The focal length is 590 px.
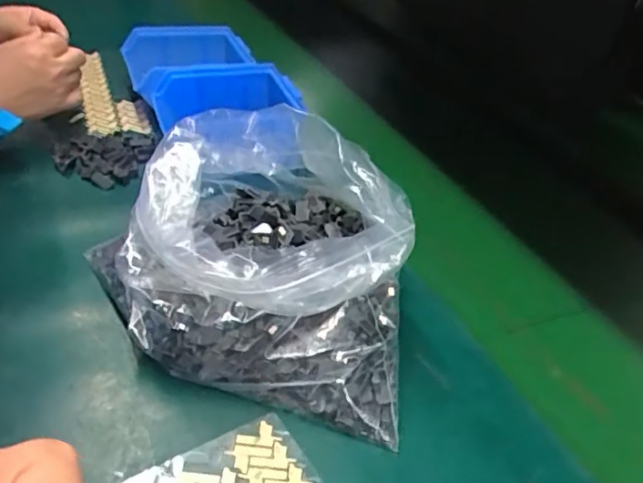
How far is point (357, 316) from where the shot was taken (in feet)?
1.271

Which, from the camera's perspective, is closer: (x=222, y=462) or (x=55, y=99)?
(x=222, y=462)

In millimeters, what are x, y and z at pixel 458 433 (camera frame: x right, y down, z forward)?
(87, 121, 372)

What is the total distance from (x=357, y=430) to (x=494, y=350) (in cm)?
13.1

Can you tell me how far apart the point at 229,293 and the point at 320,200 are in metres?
0.149

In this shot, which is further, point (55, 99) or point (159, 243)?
point (55, 99)

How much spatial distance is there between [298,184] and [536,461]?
26.5 centimetres

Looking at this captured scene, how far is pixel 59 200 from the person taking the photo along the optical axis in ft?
1.673

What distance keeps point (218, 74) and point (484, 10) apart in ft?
3.517

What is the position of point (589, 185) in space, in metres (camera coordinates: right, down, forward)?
(0.397, -0.083, 0.869)

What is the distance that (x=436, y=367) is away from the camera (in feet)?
1.347

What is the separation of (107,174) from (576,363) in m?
0.435

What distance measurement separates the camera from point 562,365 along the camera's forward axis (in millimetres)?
433

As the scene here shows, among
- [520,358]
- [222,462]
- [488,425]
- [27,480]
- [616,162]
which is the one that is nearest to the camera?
[27,480]

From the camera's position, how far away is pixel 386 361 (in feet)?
1.252

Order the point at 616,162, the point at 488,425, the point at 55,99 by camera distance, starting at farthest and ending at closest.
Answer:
the point at 616,162 → the point at 55,99 → the point at 488,425

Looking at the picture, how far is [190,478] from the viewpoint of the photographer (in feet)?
1.076

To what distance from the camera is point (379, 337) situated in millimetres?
383

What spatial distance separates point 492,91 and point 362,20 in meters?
0.331

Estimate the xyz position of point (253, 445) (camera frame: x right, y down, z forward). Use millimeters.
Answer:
(-40, 121, 348)

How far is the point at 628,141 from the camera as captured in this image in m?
0.819

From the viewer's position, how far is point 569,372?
0.430 metres

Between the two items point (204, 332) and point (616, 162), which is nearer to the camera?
point (204, 332)
